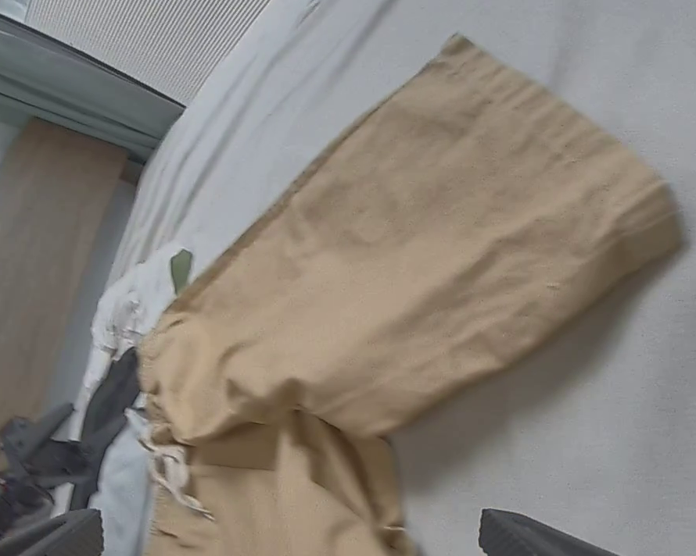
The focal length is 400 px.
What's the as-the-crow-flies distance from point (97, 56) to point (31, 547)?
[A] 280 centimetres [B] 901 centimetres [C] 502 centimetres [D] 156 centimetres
[D]
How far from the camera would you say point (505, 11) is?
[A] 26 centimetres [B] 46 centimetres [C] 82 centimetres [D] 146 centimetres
[A]
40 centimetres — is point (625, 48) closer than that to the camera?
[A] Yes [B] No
[A]
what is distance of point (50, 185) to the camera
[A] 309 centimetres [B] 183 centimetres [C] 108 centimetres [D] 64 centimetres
[C]
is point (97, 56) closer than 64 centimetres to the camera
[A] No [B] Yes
[A]
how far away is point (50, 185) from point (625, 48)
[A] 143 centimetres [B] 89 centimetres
[A]
